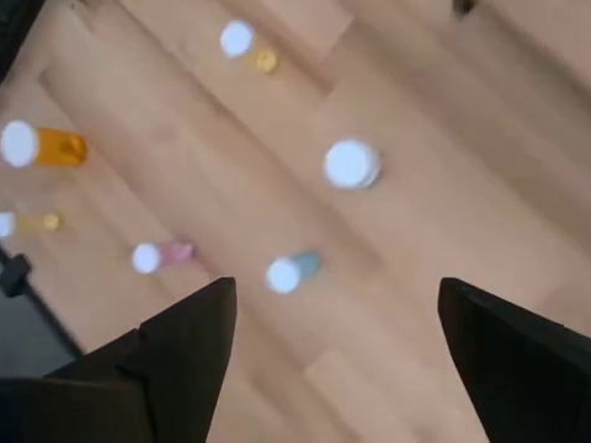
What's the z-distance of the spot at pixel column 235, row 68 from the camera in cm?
38.1 cm
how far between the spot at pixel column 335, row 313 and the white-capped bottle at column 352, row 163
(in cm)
15.0 cm
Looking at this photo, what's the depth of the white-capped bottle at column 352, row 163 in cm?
28.1 cm
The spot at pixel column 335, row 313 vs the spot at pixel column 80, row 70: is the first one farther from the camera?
nope
